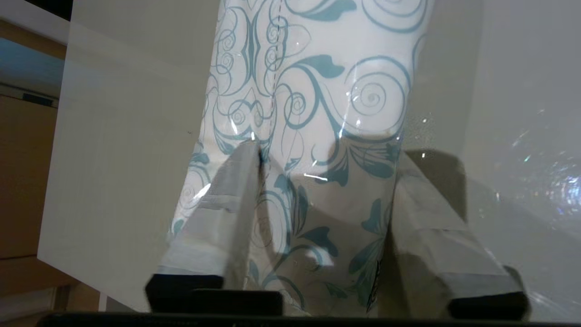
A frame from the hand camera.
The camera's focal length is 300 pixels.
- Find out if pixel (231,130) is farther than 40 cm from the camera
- no
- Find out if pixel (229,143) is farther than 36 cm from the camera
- no
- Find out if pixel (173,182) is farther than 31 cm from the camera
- no
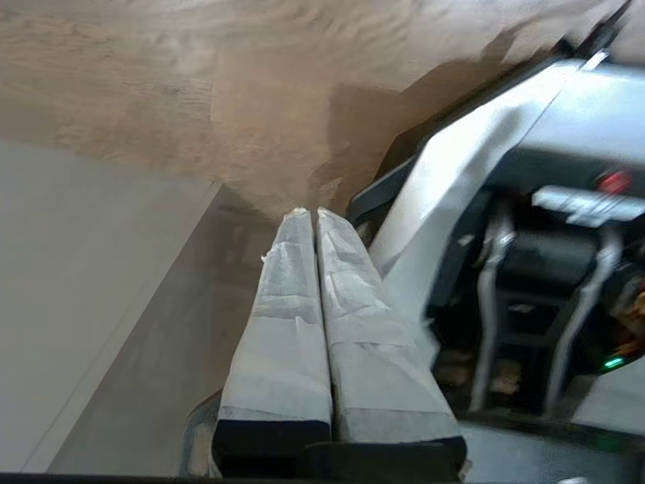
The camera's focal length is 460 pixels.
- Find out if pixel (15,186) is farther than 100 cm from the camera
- no
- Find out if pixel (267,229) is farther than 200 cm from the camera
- no
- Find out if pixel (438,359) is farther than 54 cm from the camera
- yes
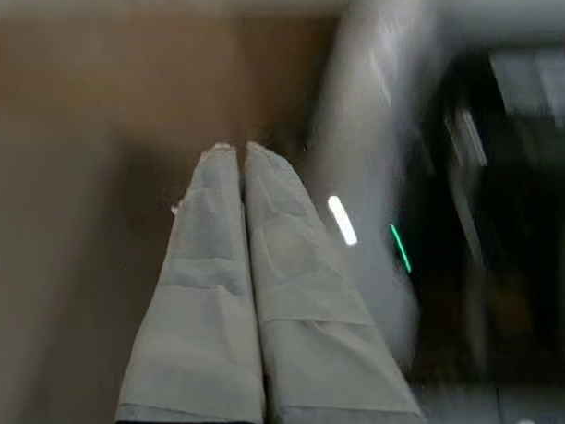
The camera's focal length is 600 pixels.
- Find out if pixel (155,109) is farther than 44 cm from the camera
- yes
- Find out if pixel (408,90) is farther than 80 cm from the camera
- no
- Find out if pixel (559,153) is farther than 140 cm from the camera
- no
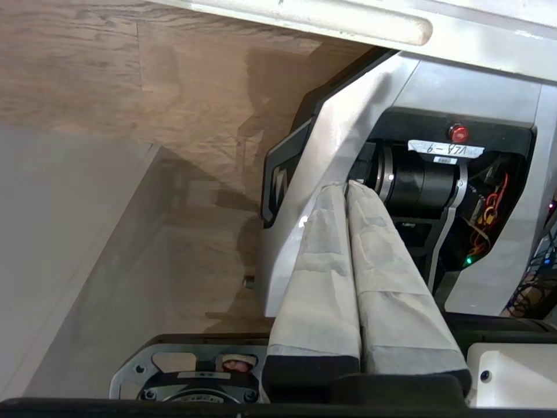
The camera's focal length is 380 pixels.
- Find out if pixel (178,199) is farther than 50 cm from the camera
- yes
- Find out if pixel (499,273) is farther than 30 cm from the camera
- yes
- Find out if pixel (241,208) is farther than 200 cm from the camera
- no
